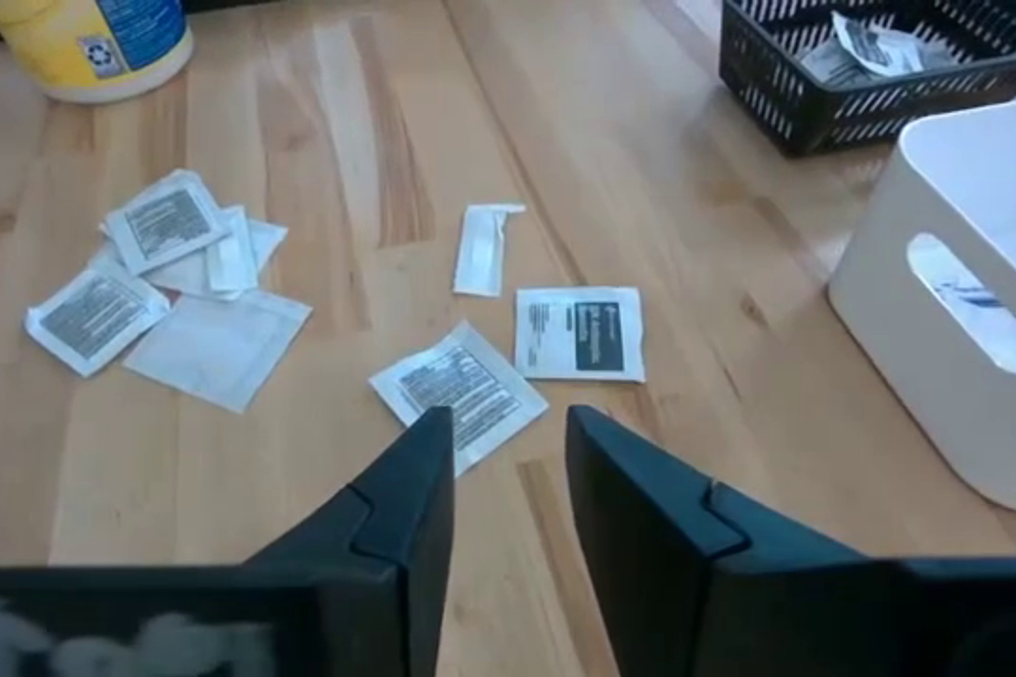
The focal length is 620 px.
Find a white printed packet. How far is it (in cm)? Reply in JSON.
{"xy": [578, 322], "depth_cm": 27.8}
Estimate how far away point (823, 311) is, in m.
0.280
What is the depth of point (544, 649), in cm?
20.2
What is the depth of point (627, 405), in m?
0.254
